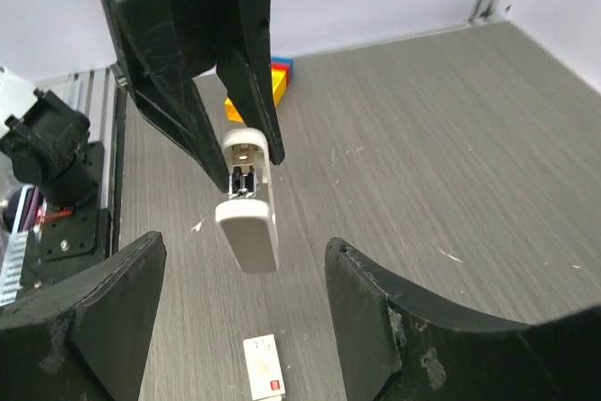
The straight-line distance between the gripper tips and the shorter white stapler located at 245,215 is 4.9 cm.
